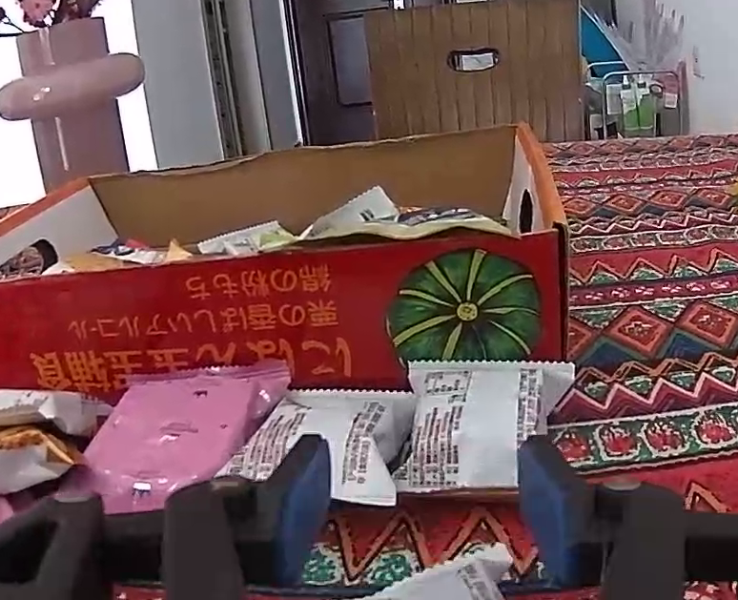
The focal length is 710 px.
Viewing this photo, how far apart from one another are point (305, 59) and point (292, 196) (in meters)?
4.62

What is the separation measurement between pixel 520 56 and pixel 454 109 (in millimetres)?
153

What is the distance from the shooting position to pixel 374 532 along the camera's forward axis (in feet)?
0.71

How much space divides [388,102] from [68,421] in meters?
1.10

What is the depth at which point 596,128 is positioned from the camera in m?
1.99

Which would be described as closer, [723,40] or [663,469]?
[663,469]

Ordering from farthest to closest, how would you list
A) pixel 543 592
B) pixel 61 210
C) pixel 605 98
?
pixel 605 98
pixel 61 210
pixel 543 592

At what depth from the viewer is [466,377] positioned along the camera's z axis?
0.25 metres

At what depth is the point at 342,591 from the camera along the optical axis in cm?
19.4

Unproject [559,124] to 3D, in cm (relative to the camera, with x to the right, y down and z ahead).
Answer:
(33.7, -31.4, 121.0)

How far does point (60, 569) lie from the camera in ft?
0.23

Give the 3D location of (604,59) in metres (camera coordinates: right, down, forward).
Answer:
(0.814, -0.840, 2.280)

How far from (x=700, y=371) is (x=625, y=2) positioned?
2.75m

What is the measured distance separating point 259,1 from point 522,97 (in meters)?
3.35

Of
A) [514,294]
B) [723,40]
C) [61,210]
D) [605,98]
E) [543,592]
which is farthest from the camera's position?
[605,98]

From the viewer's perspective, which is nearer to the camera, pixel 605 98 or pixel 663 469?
pixel 663 469

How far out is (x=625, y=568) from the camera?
71 mm

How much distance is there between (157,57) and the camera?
2914mm

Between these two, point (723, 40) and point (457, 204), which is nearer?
point (457, 204)

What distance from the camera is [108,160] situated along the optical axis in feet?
2.07

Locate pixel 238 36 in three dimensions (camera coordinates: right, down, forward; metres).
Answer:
(-0.759, -1.488, 3.806)

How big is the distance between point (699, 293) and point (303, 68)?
15.798ft

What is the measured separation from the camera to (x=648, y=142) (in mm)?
694
